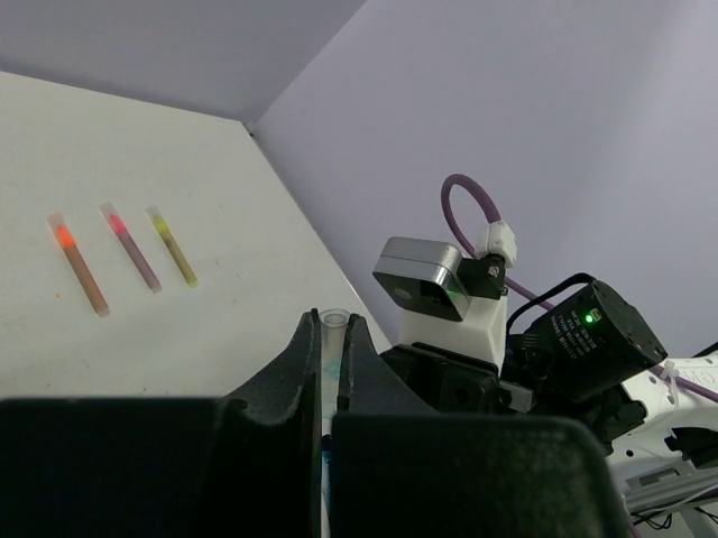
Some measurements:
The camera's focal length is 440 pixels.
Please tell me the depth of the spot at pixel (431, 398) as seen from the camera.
8.9 inches
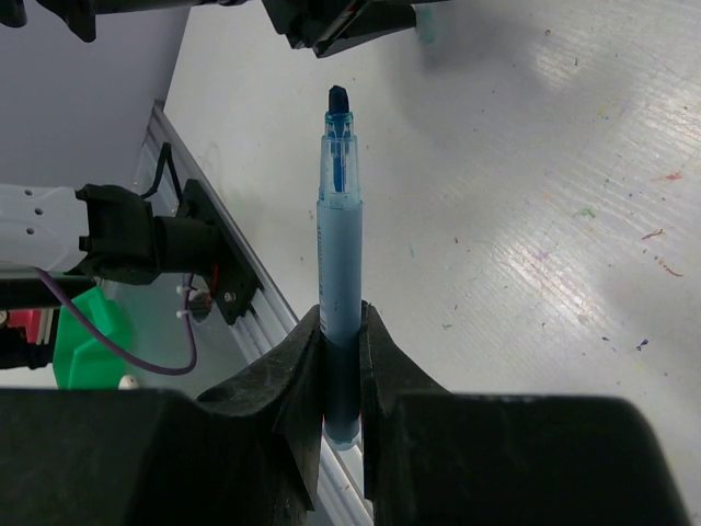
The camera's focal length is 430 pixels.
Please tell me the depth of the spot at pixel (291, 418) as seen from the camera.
2.8 inches
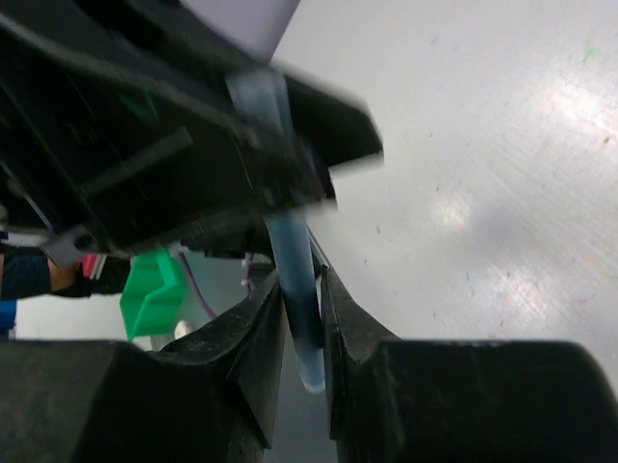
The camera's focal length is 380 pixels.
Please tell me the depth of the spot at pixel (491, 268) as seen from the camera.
13.3 inches
